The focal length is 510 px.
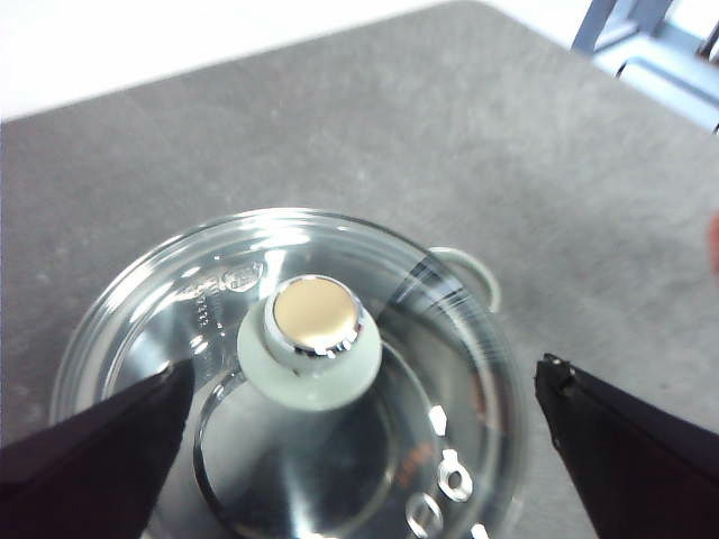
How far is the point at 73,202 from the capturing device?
51.3cm

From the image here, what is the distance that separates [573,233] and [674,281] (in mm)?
117

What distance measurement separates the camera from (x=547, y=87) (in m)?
0.80

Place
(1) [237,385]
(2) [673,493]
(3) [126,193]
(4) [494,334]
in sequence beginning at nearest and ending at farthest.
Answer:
(2) [673,493] → (4) [494,334] → (1) [237,385] → (3) [126,193]

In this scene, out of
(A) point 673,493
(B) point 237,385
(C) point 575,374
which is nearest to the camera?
(A) point 673,493

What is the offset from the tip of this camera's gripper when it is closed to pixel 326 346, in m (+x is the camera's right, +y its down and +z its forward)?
(-0.019, 0.008, 0.097)

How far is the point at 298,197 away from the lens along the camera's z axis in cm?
56.1

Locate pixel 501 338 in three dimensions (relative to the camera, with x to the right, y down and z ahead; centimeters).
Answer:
(8.4, 4.3, 32.0)

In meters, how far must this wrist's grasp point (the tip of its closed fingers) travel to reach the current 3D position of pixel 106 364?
0.20

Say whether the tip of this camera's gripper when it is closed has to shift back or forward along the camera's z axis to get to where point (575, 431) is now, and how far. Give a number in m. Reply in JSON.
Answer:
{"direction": "back", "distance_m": 0.019}

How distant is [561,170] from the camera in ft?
2.17

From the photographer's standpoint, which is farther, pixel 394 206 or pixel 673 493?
pixel 394 206

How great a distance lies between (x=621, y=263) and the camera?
569 millimetres

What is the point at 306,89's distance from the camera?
2.312ft

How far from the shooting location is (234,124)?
629 millimetres

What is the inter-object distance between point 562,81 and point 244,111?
504 millimetres

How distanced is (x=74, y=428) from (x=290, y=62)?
2.414 ft

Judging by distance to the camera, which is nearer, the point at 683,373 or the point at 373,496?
the point at 373,496

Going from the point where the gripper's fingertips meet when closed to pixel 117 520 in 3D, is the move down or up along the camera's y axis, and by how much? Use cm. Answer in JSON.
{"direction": "down", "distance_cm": 2.1}

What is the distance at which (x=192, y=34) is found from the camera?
26.56 inches

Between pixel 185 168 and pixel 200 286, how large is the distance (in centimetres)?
28.6

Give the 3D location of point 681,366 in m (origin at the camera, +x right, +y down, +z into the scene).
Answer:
(0.301, 0.093, 0.491)

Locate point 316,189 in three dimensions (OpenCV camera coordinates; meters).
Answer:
(-0.058, -0.091, 0.574)

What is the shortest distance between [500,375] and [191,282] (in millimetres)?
199

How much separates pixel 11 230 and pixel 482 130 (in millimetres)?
557

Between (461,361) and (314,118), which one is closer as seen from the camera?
(461,361)

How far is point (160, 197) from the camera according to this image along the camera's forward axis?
0.53 metres
